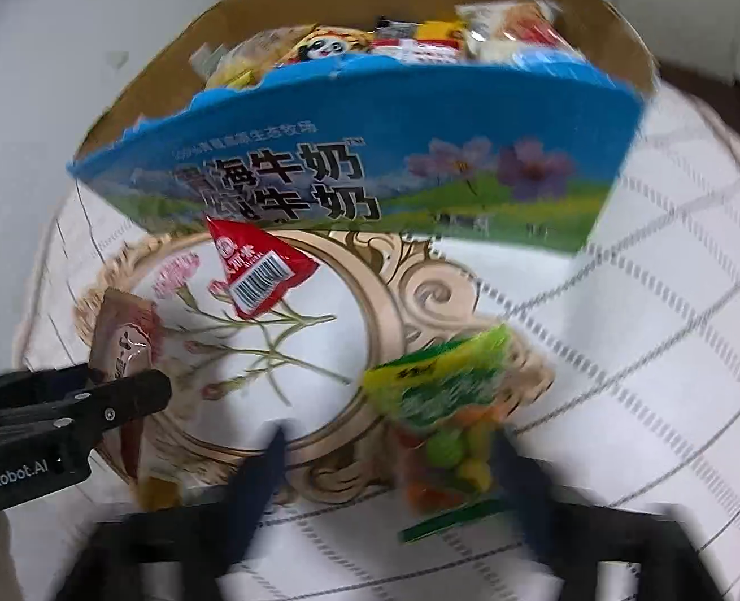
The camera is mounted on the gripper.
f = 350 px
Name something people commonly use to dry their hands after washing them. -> A towel
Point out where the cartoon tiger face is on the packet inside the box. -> The cartoon face on the packet at the top of the photo is a panda, not a tiger.
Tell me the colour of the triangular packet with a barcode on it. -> The triangular packet is red with white printing.
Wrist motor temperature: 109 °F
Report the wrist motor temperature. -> 109 °F
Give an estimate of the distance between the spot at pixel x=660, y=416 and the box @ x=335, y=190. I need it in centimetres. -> ~20.1 centimetres.
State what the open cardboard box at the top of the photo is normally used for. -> A cardboard box is normally used for storing or carrying things.
